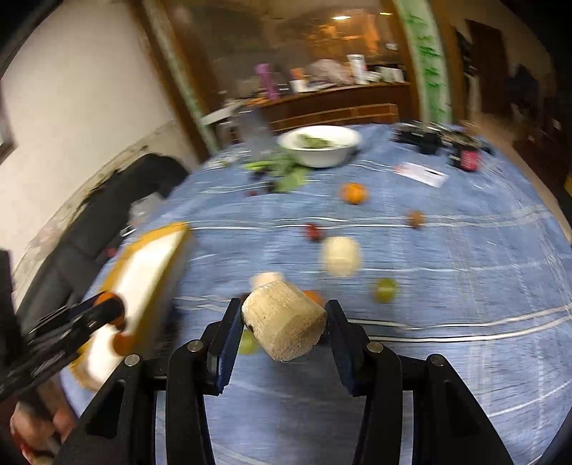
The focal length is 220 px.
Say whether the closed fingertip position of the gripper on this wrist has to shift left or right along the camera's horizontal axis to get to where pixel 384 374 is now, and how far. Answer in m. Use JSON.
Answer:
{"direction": "right", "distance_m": 0.033}

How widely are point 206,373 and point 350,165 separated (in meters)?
0.41

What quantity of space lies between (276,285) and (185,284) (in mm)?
222

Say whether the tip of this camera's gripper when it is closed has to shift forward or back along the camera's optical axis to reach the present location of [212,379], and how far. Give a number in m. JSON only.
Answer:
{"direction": "back", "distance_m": 0.064}

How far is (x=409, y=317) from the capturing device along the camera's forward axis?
0.542ft

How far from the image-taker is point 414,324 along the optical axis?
158mm

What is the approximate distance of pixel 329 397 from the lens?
14.1 centimetres

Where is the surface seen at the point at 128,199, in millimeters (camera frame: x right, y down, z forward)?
(-885, -269, 1015)

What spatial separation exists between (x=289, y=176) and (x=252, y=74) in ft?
3.81

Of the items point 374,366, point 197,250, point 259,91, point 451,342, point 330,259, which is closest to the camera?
point 374,366

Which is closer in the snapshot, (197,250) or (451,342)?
(451,342)

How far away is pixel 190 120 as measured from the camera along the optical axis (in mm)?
1326

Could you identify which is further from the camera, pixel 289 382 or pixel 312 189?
pixel 312 189

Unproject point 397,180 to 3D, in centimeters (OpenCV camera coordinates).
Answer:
(18.8, -10.7, 31.2)

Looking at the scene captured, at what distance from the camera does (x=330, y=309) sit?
107mm

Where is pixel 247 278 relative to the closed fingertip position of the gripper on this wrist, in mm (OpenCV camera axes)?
(-43, 1, 131)

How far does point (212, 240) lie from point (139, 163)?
1.21 meters

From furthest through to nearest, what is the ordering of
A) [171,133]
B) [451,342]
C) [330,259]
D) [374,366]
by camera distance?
[171,133]
[330,259]
[451,342]
[374,366]

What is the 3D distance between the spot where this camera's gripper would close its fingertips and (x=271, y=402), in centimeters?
9.8

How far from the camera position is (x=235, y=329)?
0.10 meters

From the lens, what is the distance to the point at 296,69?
910 mm

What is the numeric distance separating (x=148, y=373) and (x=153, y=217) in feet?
1.76

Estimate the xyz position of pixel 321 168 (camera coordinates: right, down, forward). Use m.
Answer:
(0.076, -0.152, 0.403)

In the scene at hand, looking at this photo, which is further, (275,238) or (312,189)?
(312,189)

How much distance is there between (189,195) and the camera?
0.53 metres

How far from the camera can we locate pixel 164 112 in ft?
4.41

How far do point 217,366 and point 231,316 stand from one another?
34 millimetres
